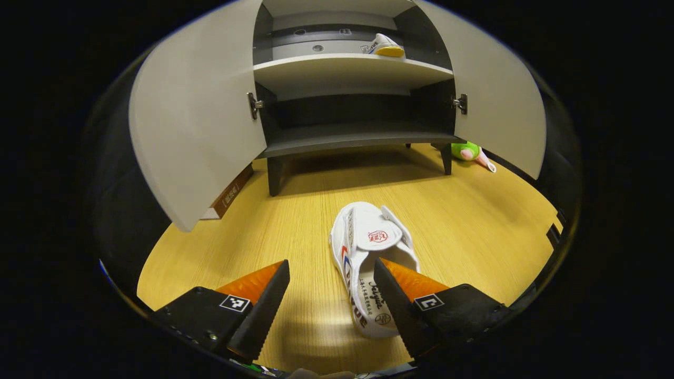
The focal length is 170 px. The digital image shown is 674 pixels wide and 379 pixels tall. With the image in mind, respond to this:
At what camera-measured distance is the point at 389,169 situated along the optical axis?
44.2 centimetres

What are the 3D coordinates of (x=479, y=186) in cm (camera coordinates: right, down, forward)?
(38.2, -1.5, 32.8)

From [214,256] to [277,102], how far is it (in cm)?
53.4

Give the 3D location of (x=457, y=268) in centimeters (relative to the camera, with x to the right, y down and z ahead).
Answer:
(17.2, 12.4, 16.8)

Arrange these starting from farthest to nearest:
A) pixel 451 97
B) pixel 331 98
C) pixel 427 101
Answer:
pixel 331 98 > pixel 427 101 > pixel 451 97

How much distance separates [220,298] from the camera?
6.2 cm

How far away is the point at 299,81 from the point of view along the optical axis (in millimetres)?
347

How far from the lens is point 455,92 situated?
0.829 feet

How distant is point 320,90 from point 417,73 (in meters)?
0.31

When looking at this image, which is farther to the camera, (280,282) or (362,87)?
(362,87)

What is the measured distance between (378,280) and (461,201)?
0.962ft

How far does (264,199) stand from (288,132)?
0.21 meters

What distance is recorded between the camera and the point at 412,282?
0.315 feet

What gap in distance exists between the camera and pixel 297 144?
306mm

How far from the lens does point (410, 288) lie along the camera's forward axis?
0.292ft

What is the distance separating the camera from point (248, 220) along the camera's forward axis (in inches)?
11.85

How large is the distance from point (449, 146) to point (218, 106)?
0.48 m

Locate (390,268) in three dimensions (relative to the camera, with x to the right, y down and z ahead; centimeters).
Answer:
(4.6, 7.3, 12.2)

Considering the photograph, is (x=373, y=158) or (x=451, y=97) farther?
(x=373, y=158)

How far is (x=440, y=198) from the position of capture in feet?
1.02

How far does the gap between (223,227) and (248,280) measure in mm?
246

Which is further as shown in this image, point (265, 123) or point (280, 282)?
point (265, 123)

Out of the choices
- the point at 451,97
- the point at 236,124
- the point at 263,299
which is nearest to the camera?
the point at 263,299
